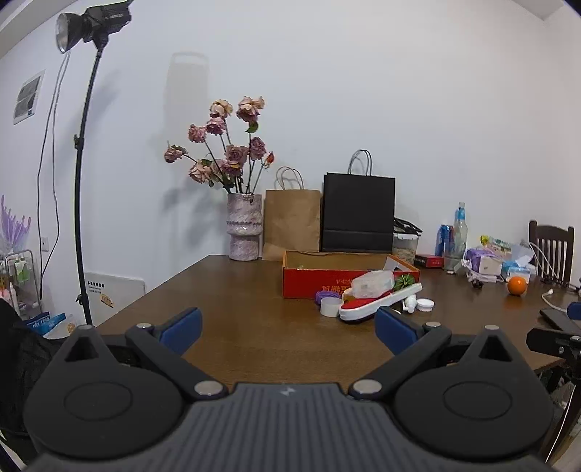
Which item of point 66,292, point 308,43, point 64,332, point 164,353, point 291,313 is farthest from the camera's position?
point 66,292

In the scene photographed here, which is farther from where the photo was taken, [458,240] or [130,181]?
[130,181]

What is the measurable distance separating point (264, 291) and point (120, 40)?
1.52m

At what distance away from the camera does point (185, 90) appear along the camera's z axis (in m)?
0.98

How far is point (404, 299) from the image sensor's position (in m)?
0.55

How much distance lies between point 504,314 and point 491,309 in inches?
1.55

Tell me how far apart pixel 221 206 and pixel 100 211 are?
0.65m

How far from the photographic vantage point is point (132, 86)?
98.5 centimetres

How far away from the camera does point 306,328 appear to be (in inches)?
17.87

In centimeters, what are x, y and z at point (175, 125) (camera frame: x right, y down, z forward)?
(-48.8, -49.9, 100.6)

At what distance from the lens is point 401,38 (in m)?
0.89

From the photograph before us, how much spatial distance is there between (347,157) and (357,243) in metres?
0.34

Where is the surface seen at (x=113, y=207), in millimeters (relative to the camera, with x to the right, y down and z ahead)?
(-827, -166, 1072)

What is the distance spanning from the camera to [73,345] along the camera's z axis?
65mm

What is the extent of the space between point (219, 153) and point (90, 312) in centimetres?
110.1

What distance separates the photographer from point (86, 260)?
1.12 m

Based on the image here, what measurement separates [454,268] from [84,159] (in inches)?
68.53

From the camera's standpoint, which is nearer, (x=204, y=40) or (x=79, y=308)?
(x=204, y=40)

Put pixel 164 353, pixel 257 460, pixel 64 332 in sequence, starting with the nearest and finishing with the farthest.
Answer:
pixel 257 460 < pixel 164 353 < pixel 64 332

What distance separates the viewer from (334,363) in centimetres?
34.4

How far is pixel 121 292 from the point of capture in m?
1.12

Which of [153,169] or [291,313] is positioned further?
[153,169]

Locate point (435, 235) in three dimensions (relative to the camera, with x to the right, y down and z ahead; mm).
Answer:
(604, -30, 1010)
